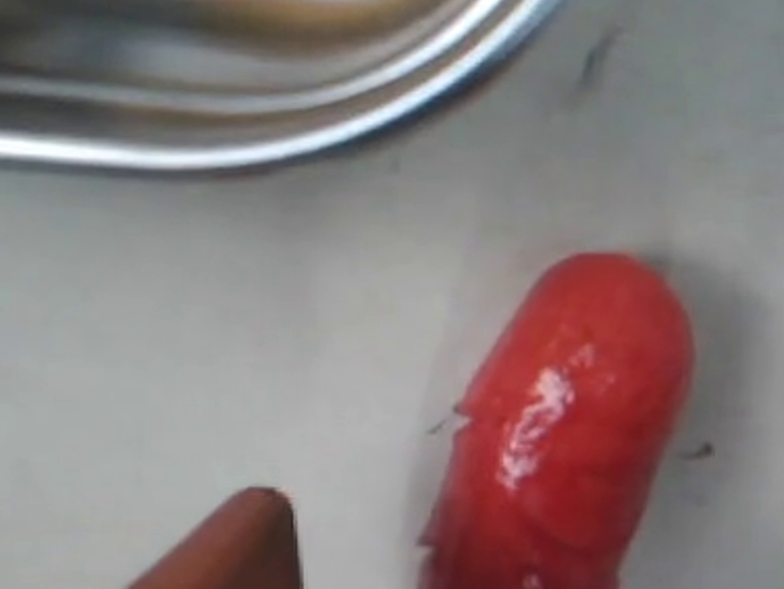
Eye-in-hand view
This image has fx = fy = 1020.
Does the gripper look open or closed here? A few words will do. Can't tell from this view
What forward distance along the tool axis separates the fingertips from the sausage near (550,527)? The gripper's remaining advance to be level with the sausage near (550,527) is 7 millimeters.
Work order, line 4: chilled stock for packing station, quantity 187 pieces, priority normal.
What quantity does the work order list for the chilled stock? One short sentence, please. The work order lists 187 pieces of chilled stock.
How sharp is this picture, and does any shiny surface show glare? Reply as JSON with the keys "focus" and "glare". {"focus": "soft and somewhat blurry", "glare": true}
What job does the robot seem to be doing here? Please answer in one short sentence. It seems to be a food-handling task, perhaps picking up a glossy red sausage-like item near a metal tray.
